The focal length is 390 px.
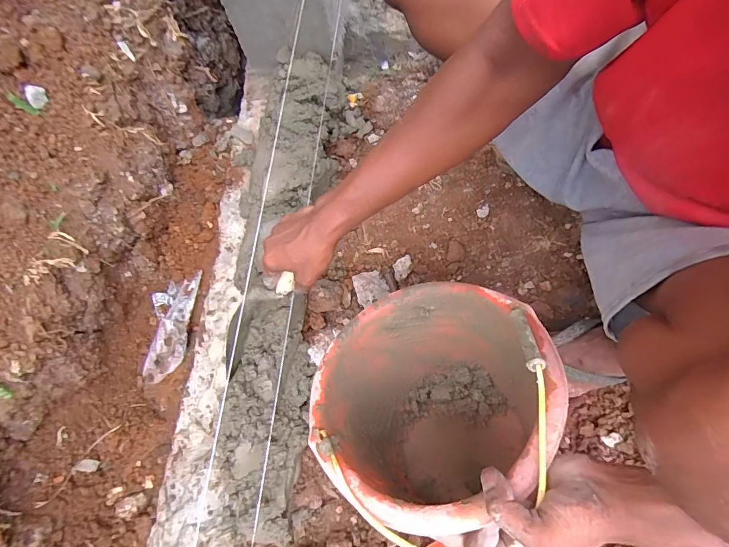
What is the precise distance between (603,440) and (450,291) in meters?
0.315

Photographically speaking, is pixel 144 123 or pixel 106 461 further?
pixel 144 123

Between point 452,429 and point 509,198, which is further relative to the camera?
point 509,198

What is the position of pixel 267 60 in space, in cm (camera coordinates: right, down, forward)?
(-19.0, -41.9, 76.3)

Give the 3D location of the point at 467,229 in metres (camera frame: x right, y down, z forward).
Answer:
(0.183, -0.077, 0.686)

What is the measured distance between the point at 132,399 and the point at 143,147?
41.4 cm

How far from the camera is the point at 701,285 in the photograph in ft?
0.737

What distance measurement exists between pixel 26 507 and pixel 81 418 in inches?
4.83

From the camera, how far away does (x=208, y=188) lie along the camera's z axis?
721 millimetres

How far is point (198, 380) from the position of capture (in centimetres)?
63.8

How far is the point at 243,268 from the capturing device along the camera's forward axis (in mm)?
638

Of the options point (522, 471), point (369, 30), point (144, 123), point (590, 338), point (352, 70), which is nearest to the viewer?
point (522, 471)

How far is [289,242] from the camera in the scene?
46.7cm

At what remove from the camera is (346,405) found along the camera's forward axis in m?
0.506

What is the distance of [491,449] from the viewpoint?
52.8 cm

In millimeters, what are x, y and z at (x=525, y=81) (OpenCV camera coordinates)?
(136, -163, 328)

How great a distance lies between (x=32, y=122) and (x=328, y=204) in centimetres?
49.2

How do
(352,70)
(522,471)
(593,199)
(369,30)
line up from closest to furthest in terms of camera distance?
(522,471) → (593,199) → (369,30) → (352,70)

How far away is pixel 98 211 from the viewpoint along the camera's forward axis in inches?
23.88

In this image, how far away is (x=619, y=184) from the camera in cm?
38.6

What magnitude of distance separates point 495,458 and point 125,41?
840mm

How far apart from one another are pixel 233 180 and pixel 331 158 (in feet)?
0.627

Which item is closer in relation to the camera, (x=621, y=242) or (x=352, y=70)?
(x=621, y=242)
